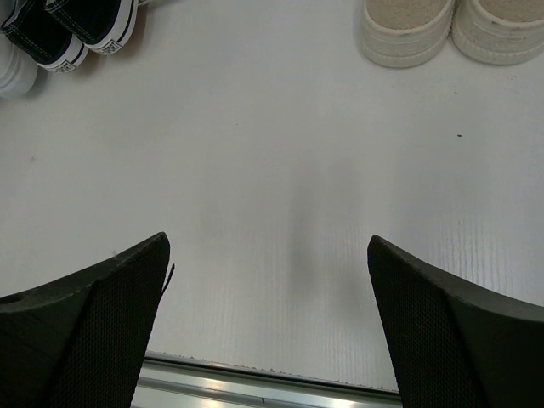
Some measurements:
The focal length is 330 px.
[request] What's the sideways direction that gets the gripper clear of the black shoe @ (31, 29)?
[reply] right
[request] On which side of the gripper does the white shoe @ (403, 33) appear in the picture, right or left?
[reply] right
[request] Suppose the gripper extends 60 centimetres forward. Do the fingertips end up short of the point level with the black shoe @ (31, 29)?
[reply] no
